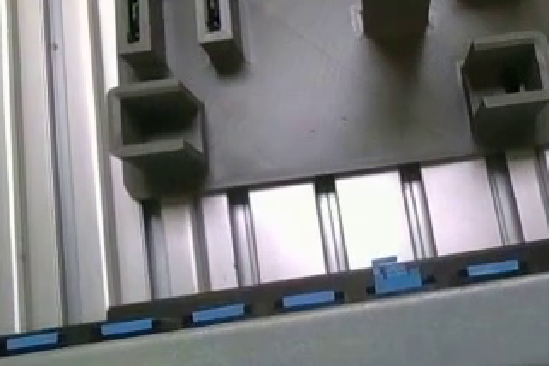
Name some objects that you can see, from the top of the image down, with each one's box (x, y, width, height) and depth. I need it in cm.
silver metal bar: [421, 159, 80, 96], 30.5 cm
silver metal bar: [335, 171, 79, 98], 30.4 cm
silver metal bar: [248, 185, 77, 99], 30.4 cm
blue plastic part: [99, 318, 57, 21], 14.5 cm
blue plastic part: [5, 330, 55, 22], 14.5 cm

